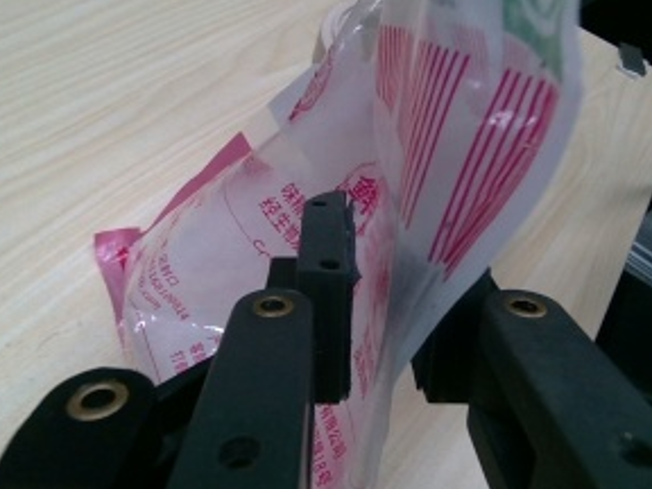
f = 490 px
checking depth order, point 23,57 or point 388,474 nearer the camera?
It's point 388,474.
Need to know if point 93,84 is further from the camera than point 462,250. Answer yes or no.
yes
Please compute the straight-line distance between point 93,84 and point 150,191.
I get 8.5 centimeters.
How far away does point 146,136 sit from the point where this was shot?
26.1 centimeters or so.
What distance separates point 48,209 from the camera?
22.4 centimeters or so.
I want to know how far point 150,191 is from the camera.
24.1 centimeters from the camera.
